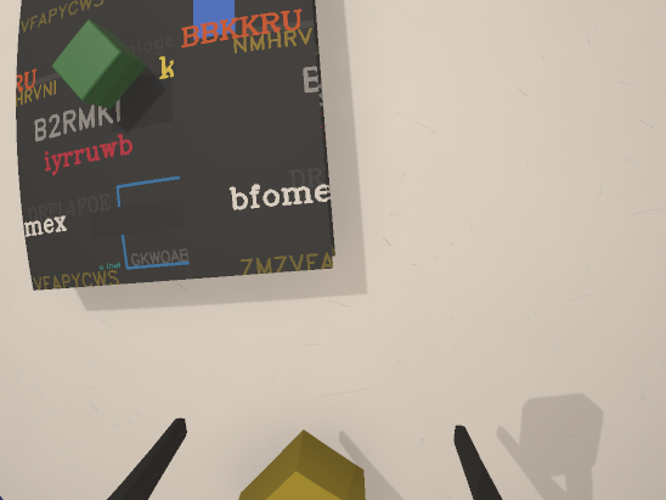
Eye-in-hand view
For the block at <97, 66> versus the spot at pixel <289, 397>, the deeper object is the spot at pixel <289, 397>.
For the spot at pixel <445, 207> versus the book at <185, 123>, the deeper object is the spot at pixel <445, 207>.
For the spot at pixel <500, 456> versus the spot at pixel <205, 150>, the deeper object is the spot at pixel <500, 456>.
